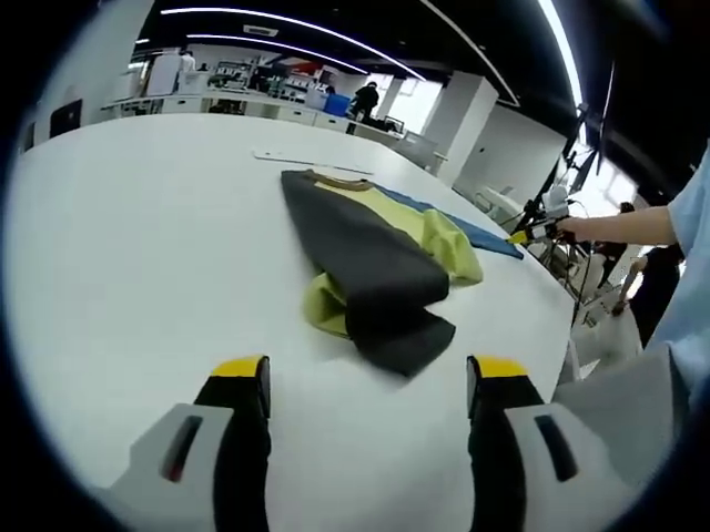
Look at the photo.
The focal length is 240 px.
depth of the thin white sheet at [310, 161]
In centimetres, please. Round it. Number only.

47

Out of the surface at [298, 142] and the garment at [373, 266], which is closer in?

garment at [373, 266]

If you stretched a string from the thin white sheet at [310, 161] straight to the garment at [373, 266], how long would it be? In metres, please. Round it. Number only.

0.38

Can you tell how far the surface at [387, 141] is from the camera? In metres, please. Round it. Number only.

2.73

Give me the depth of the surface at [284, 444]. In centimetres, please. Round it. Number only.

9

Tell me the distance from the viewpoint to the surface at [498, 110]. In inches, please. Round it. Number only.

149

